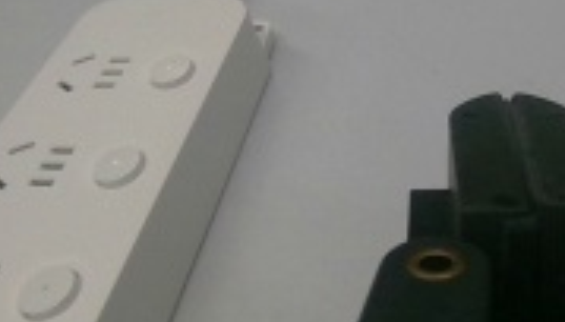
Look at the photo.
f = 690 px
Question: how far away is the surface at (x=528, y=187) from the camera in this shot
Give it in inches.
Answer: 3.1 inches

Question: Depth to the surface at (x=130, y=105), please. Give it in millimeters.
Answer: 242 millimeters

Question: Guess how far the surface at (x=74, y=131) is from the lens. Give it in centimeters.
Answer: 24.0 centimeters

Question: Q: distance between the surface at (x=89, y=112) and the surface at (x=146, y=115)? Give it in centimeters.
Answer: 2.0 centimeters

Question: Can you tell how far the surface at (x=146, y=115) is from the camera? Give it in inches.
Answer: 9.3 inches

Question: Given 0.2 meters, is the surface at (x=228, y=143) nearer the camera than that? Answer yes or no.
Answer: No

